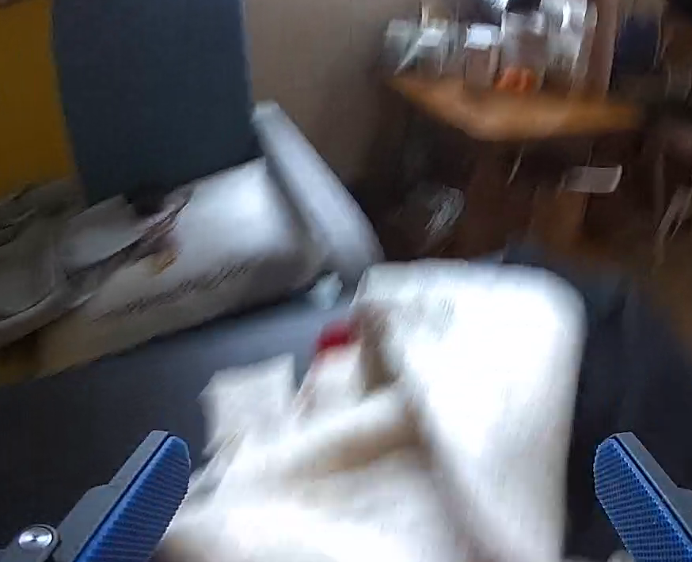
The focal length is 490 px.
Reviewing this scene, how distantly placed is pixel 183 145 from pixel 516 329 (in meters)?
0.82

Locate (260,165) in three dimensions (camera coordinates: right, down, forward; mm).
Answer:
(-173, -228, 941)

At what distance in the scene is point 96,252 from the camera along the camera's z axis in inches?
28.47

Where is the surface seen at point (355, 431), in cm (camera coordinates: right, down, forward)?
(0.5, 8.8, 27.6)

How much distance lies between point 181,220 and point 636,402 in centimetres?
74.7

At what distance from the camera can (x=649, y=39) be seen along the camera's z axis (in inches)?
57.71

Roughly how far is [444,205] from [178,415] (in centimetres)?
96.5

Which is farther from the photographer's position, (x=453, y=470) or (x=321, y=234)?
(x=321, y=234)

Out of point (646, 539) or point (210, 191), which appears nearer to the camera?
point (646, 539)

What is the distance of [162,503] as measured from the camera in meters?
0.10

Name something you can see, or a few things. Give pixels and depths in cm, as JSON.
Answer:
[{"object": "cluttered wooden side table", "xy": [519, 108], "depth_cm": 108.0}, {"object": "printed cushion", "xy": [203, 251], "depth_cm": 76.7}, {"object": "red cloth", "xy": [337, 338], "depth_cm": 47.6}]

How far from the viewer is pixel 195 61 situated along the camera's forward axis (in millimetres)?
868

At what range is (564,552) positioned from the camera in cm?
19.3

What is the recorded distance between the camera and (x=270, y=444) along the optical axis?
274 millimetres

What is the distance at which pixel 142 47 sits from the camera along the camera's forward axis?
2.666 ft

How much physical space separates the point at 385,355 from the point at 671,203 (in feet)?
5.19

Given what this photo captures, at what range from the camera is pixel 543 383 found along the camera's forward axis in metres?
0.26
